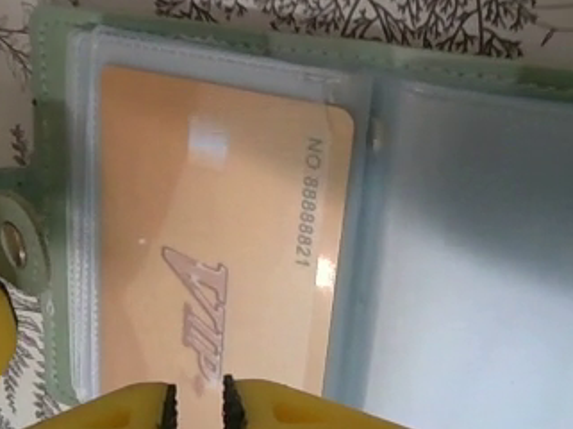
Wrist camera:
Question: If you stood behind the camera looking the way it points, which hand would be on the side of the card holder at <547, 254>: left or right?
A) left
B) right
Answer: B

Question: Suppose you stand behind the camera facing the same way. Which shoulder, left or right, is the card holder at <547, 254> farther from?
A) right
B) left
Answer: B

